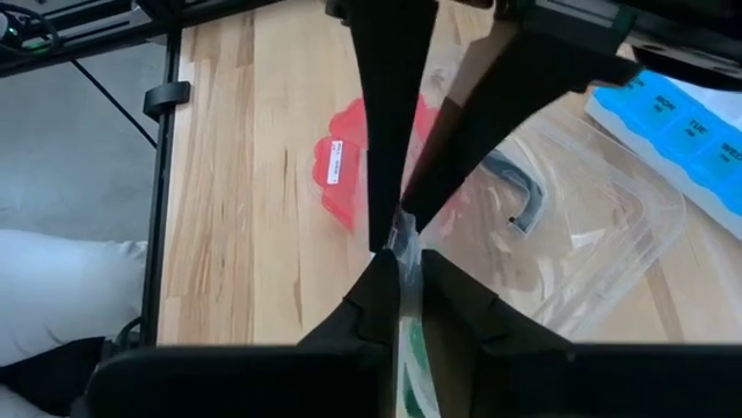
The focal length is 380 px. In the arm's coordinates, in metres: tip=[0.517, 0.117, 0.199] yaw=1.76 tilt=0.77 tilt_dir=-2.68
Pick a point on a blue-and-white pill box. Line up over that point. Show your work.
Blue-and-white pill box: at (674, 120)
Going straight down, the gripper lands at: (447, 324)
Offset right in the image: about 0.173 m
Offset up in the image: about 0.136 m
Image right, in the arm's axes = (cos(yaw), sin(yaw)) = (cos(1.76), sin(1.76)) = (-0.188, 0.982)
Image up, in the arm's axes = (-sin(yaw), cos(yaw)) = (-0.982, -0.188)
Move = offset right * image right + offset up * image up = 0.173 * (-0.188, 0.982) + 0.136 * (-0.982, -0.188) = (-0.166, 0.144) m
Target = tip + move = (0.517, 0.117) + (-0.166, 0.144) = (0.351, 0.261) m
Distance to move = sqrt((-0.166)^2 + 0.144^2) = 0.220 m
Lined up before the move (within 0.02 m)? 0.220 >= 0.02, so no
